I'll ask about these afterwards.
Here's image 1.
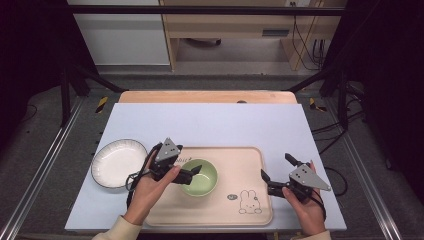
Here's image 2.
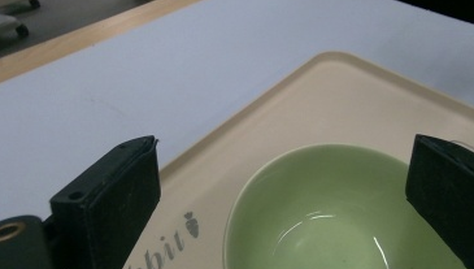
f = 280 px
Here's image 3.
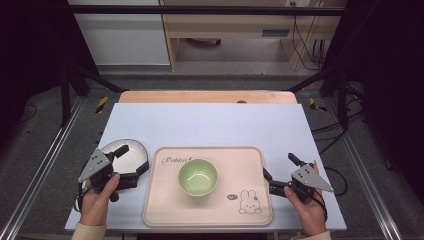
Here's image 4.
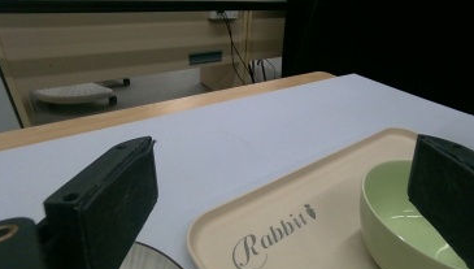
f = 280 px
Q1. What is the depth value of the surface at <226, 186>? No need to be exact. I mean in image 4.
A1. 0.31m.

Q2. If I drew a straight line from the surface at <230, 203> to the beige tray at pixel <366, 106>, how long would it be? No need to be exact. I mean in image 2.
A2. 0.17m.

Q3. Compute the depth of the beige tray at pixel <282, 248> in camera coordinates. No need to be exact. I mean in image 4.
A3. 0.24m.

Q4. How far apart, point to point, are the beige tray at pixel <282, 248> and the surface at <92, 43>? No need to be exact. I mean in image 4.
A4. 1.24m.

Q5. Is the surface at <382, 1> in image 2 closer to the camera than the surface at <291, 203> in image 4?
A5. No.

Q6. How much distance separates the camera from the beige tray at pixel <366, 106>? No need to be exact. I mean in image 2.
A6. 0.27m.

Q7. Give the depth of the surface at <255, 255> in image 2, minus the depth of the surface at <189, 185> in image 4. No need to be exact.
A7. -0.15m.

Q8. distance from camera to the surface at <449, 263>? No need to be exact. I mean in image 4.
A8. 0.23m.

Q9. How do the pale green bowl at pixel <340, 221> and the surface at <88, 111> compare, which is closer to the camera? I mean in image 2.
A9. The pale green bowl at pixel <340, 221>.

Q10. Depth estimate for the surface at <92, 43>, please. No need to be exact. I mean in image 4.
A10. 1.19m.

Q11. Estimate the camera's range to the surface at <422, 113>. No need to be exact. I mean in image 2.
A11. 0.26m.

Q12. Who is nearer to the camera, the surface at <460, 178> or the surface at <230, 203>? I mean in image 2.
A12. The surface at <460, 178>.

